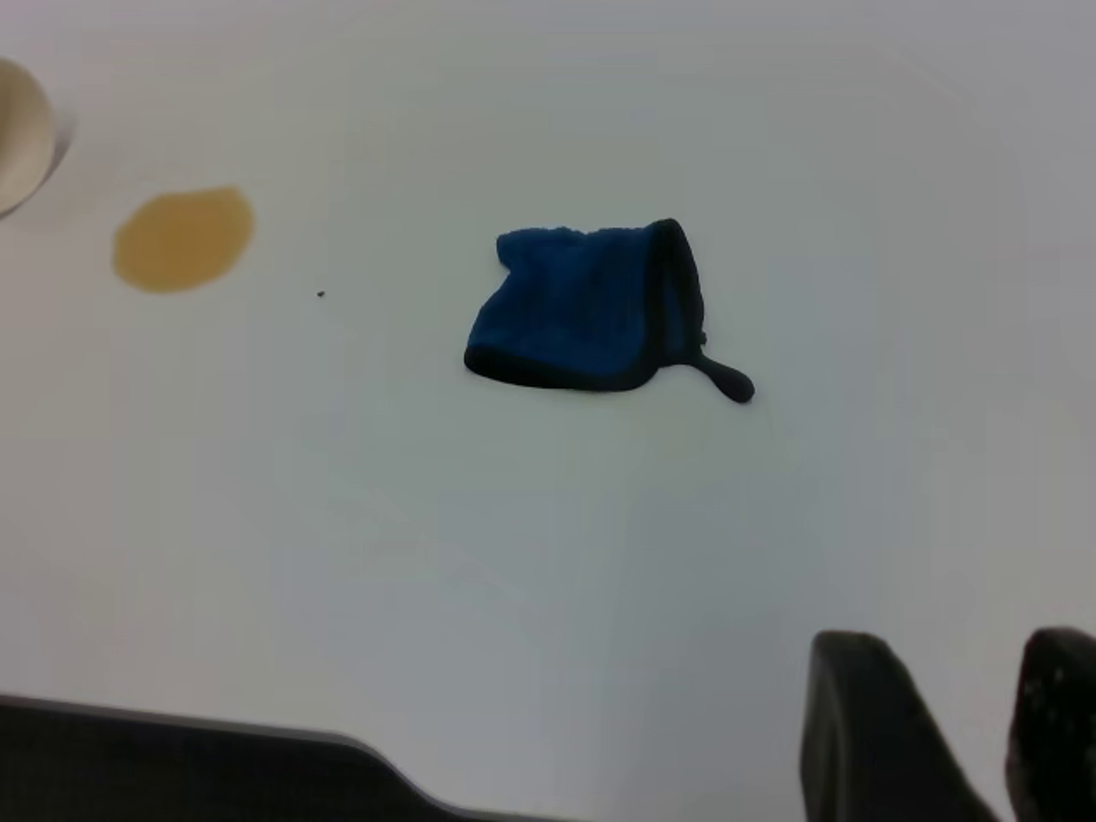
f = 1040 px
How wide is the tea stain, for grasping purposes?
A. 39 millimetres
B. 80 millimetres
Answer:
B.
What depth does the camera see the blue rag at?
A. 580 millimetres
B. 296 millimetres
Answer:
A.
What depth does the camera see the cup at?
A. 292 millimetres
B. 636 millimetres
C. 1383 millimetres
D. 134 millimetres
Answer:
B.
